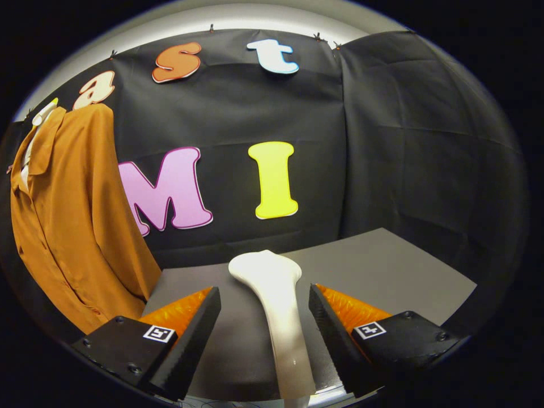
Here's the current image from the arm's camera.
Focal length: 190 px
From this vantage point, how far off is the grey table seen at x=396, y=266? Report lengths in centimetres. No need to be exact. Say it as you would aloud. Twenty-seven centimetres
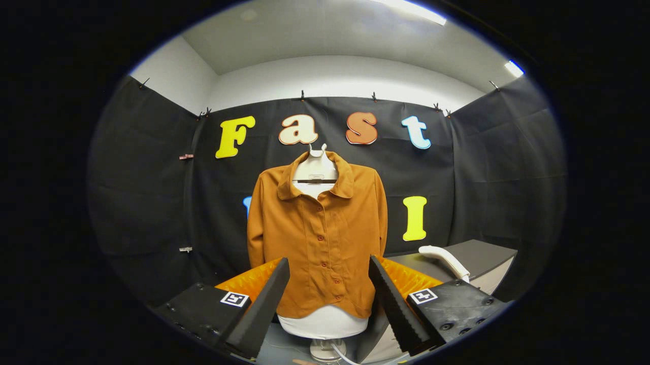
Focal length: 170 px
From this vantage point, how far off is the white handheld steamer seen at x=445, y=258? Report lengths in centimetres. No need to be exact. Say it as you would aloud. Forty centimetres
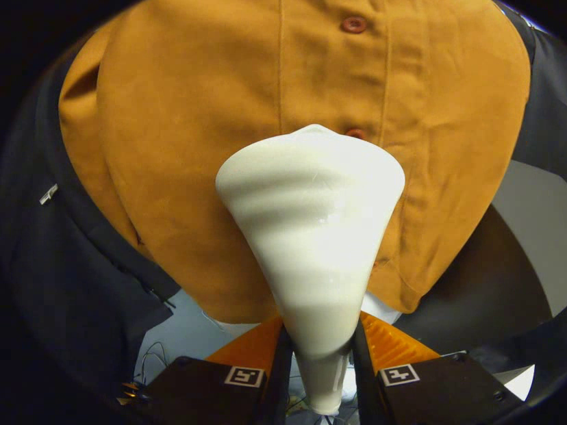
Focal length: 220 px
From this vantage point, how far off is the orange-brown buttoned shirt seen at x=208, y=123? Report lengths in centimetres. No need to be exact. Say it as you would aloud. Thirteen centimetres
